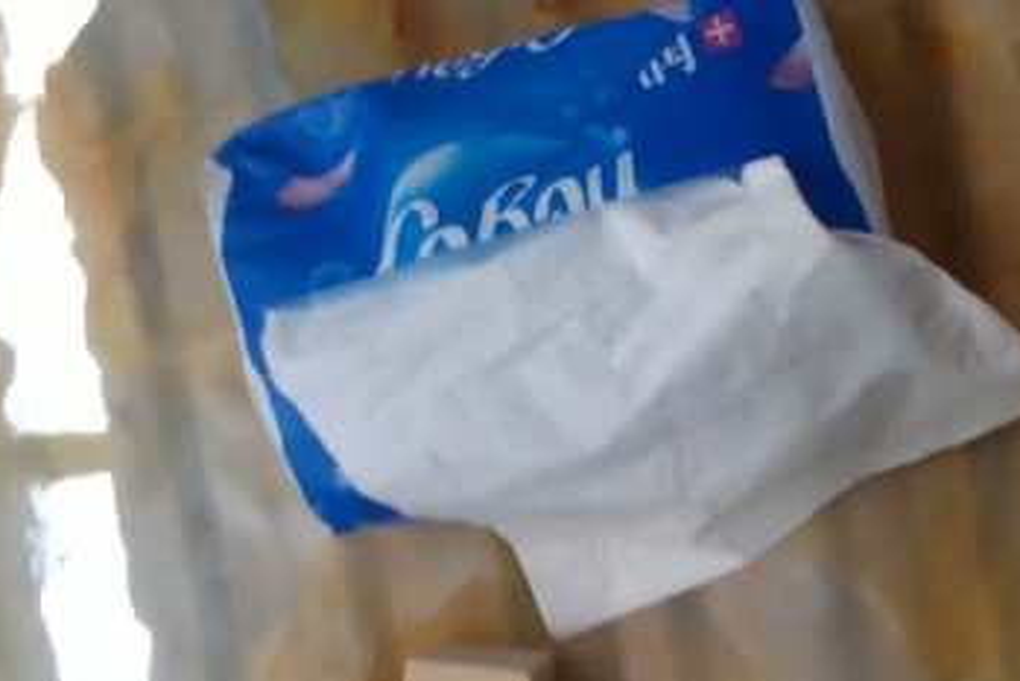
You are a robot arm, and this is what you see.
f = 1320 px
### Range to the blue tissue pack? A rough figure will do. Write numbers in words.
eleven inches

